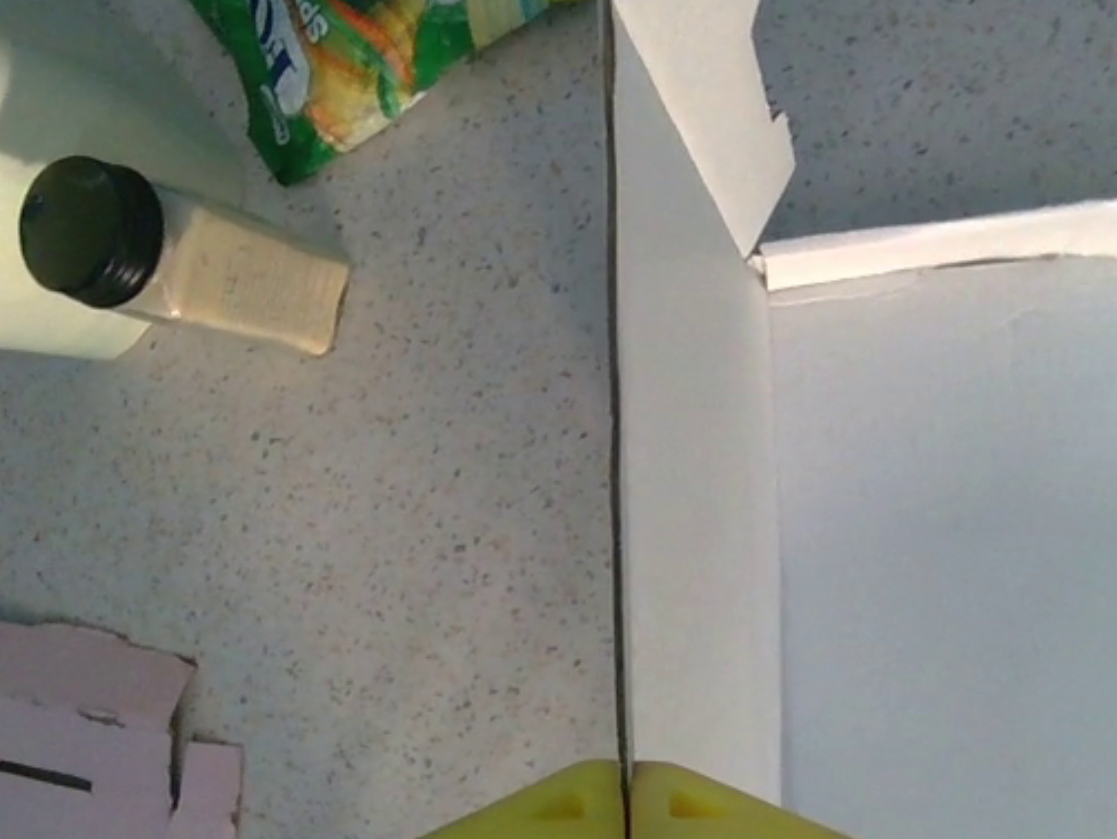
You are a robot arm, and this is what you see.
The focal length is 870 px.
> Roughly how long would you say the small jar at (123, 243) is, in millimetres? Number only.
106
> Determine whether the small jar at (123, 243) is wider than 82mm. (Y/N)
N
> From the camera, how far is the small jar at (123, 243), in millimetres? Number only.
250
